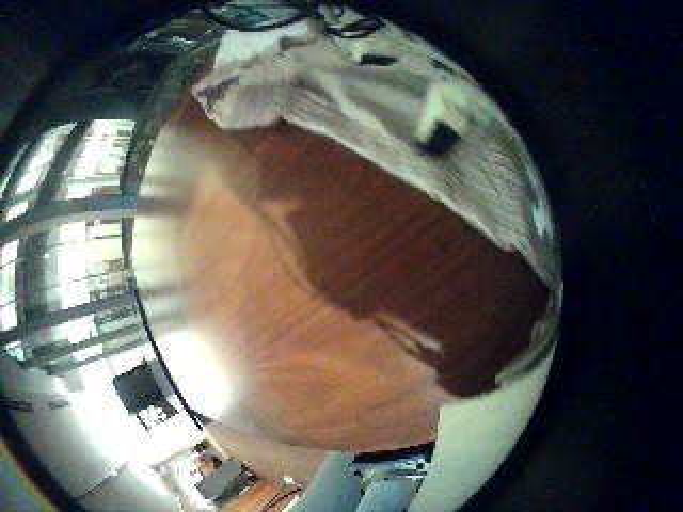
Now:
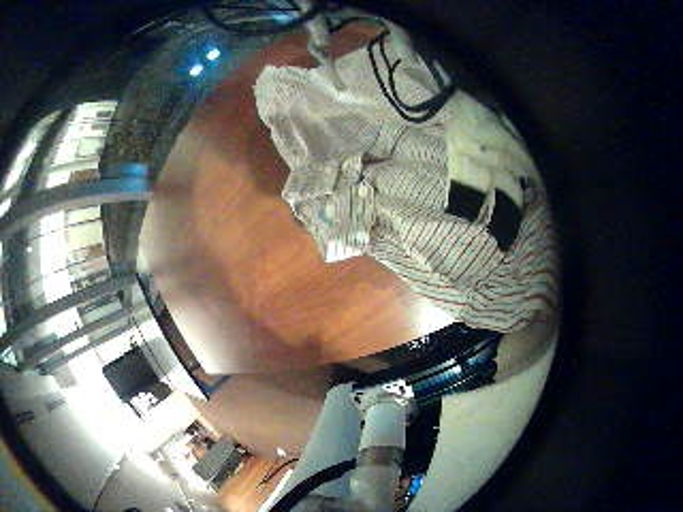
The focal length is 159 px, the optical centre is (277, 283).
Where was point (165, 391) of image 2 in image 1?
[171, 410]
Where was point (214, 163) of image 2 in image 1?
[169, 163]
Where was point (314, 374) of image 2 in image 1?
hidden
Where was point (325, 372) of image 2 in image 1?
hidden
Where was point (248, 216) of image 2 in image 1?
[188, 220]
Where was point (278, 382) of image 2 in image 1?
hidden
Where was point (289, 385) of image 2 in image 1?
hidden
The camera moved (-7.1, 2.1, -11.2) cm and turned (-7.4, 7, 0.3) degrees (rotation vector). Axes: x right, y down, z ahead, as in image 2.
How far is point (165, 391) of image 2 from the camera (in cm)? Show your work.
In image 1: (171, 410)
Lens distortion: too large to triangulate
Depth by eye ≈ 427.6 cm
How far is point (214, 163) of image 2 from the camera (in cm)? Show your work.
In image 1: (169, 163)
Lens distortion: too large to triangulate
Depth by eye ≈ 24.5 cm
